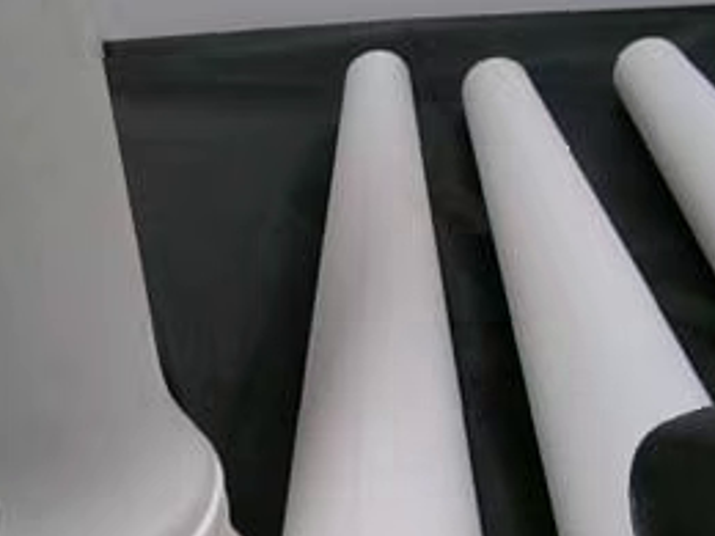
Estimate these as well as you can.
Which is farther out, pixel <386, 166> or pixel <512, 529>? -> Pixel <386, 166>.
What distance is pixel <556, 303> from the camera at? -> 0.234 meters.
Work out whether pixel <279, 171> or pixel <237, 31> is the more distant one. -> Pixel <237, 31>.
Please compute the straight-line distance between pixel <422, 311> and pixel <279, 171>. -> 0.162 meters.
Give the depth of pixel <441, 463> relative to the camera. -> 0.186 meters.
